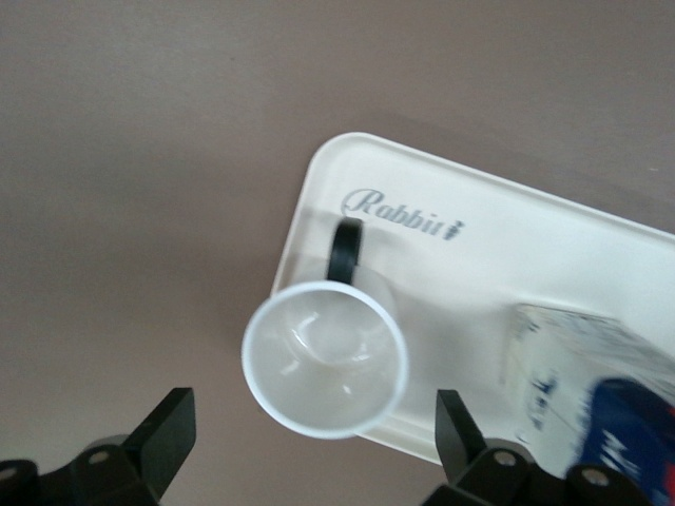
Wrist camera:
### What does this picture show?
A robot gripper's two black fingers are over a surface where a white mug with a black handle and a partly visible box sit at a white tray.

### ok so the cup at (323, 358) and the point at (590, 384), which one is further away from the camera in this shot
The cup

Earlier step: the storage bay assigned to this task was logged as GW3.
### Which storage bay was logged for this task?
Bay GW3

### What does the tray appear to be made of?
It seems to be made of plastic.

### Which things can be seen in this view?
A mug, a tray, a printed box and two gripper fingers are in view.

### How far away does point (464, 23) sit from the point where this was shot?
~27.3 cm

